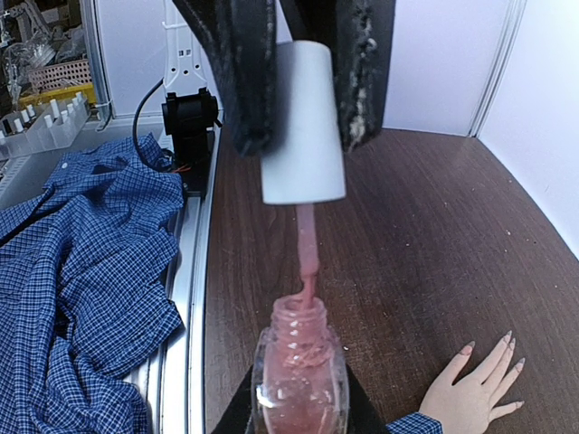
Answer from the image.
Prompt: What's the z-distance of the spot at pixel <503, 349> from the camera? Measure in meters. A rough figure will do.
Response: 0.28 m

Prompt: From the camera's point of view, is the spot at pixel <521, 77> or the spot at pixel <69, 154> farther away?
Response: The spot at pixel <521, 77>

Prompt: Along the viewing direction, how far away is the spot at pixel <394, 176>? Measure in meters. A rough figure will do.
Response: 0.56 m

